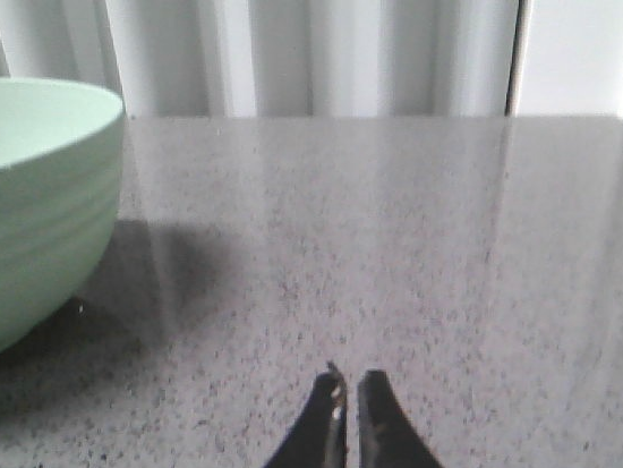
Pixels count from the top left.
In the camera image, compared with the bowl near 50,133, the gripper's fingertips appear lower.
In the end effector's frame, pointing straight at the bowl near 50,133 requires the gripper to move up.
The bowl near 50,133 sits 0.273 metres from the gripper's fingertips.
